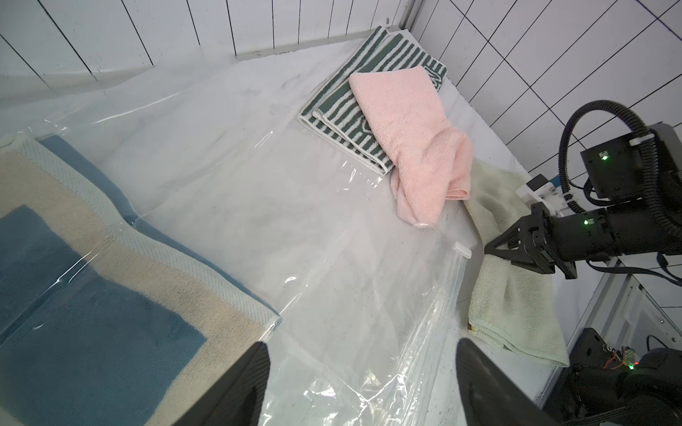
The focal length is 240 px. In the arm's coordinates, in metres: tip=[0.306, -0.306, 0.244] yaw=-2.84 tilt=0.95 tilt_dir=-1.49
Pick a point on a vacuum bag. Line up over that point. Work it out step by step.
Vacuum bag: pixel (331, 277)
Going straight down, the gripper lands at: (295, 340)
Error right in the image ≈ 0.042 m
Error up in the image ≈ 0.072 m
Image right, in the arm's axes = (cos(yaw), sin(yaw)) = (cos(-2.84), sin(-2.84)) = (-0.955, -0.297)
Image up, in the arm's axes = (-sin(yaw), cos(yaw)) = (0.297, -0.955)
Move = error right × image right + error up × image up = 0.042 × (-0.955, -0.297) + 0.072 × (0.297, -0.955) = (-0.019, -0.081) m
Goal = tip + move = (0.306, -0.306) + (-0.019, -0.081) = (0.287, -0.387) m
Length of the move = √((-0.019)² + (-0.081)²) = 0.083 m
Lined up before the move (within 0.02 m)? 0.083 ≥ 0.02, so no
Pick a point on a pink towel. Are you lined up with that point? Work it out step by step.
Pink towel: pixel (410, 129)
Going straight down, the gripper lands at: (295, 340)
Error right in the image ≈ 0.172 m
Error up in the image ≈ 0.320 m
Image right, in the arm's axes = (cos(yaw), sin(yaw)) = (cos(-2.84), sin(-2.84)) = (-0.955, -0.297)
Image up, in the arm's axes = (-sin(yaw), cos(yaw)) = (0.297, -0.955)
Move = error right × image right + error up × image up = 0.172 × (-0.955, -0.297) + 0.320 × (0.297, -0.955) = (-0.069, -0.357) m
Goal = tip + move = (0.306, -0.306) + (-0.069, -0.357) = (0.237, -0.663) m
Length of the move = √((-0.069)² + (-0.357)²) = 0.364 m
Lined up (within 0.02 m)? 0.364 ≥ 0.02, so no
